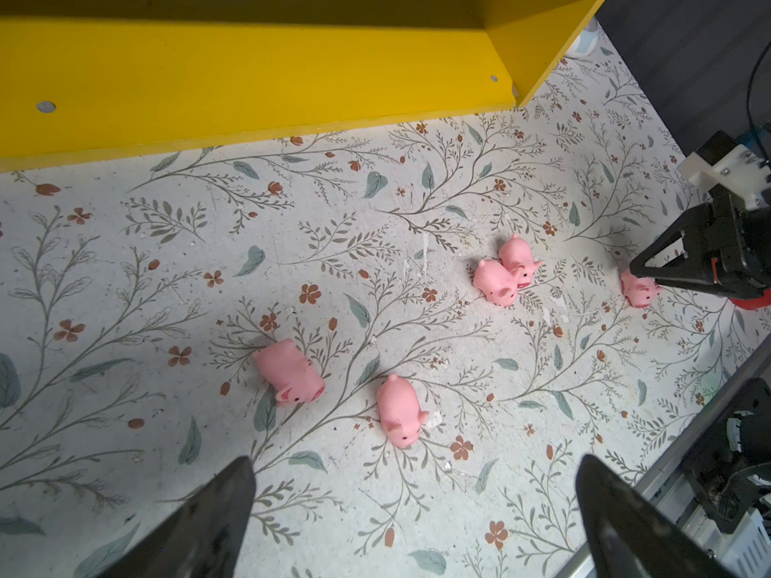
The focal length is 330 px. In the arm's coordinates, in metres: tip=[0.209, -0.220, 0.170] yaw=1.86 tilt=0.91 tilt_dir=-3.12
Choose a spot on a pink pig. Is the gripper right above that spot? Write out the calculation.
Pink pig: pixel (284, 366)
Going straight down, the gripper lands at: (340, 452)
Gap right in the picture: about -0.044 m
Gap up in the picture: about 0.050 m
Picture right, in the arm's axes = (cos(yaw), sin(yaw)) = (cos(1.86), sin(1.86)) = (-0.285, 0.958)
Picture up, in the arm's axes = (-sin(yaw), cos(yaw)) = (-0.958, -0.285)
Move = gap right * picture right + gap up * picture up = -0.044 * (-0.285, 0.958) + 0.050 * (-0.958, -0.285) = (-0.035, -0.056) m
Target = tip + move = (0.209, -0.220) + (-0.035, -0.056) = (0.174, -0.276) m
Length of the move = sqrt((-0.035)^2 + (-0.056)^2) = 0.066 m
Lined up (within 0.02 m)? 0.066 >= 0.02, so no
